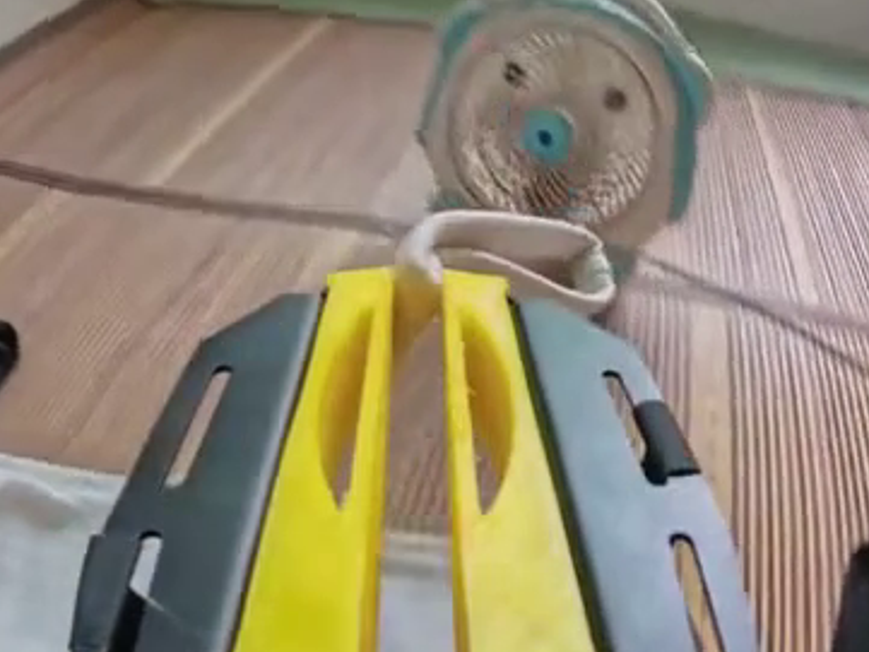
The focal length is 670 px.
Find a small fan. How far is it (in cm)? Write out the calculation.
Position in the image: (566, 95)
Edge pixels: (428, 97), (694, 157)
Apparent size = √((694 − 428)² + (157 − 97)²) = 273 px
Actual size ≈ 27.2 cm
Depth = focal length × actual size ÷ apparent size = 670 × 27.2 ÷ 273 = 66.8 cm
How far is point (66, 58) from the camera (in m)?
1.168
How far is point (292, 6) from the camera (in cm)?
134.4
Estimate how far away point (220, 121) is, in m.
0.985
